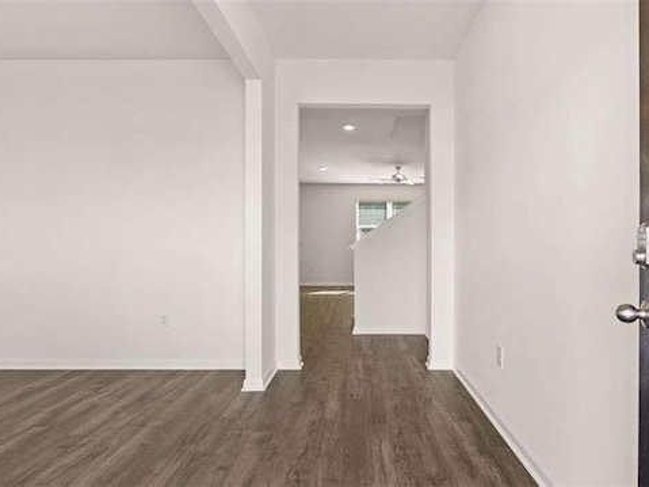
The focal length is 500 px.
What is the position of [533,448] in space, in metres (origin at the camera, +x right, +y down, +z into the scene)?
(0.89, 0.88, 2.08)

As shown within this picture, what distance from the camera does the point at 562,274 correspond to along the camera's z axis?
5.80ft

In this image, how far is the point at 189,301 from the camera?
4094 mm

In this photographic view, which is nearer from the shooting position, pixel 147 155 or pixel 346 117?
pixel 147 155

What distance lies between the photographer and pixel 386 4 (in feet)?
9.94

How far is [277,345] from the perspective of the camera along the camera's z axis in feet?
13.0

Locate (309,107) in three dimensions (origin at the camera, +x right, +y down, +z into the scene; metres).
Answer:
(-0.12, -1.11, 4.10)

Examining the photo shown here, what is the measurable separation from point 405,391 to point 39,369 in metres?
2.92

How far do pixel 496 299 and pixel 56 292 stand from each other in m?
3.44

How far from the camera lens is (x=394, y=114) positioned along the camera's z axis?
5.01 metres

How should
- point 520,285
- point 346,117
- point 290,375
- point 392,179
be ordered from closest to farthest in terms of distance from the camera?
point 520,285
point 290,375
point 346,117
point 392,179

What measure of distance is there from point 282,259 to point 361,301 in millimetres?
1688

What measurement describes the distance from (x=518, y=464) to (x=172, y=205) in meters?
3.11

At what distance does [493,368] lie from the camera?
2702 millimetres

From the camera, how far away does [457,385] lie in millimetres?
3397

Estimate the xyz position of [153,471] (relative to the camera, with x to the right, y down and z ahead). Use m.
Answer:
(-0.74, 0.99, 2.24)

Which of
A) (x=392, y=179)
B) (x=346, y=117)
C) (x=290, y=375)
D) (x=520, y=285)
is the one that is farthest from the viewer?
(x=392, y=179)

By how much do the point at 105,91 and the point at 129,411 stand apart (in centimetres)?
253

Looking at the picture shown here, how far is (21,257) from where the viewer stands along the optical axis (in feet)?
13.7

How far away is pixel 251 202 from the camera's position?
3.44 m

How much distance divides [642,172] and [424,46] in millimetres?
2993

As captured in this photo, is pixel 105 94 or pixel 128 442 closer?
pixel 128 442

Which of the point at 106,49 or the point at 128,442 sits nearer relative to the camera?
the point at 128,442
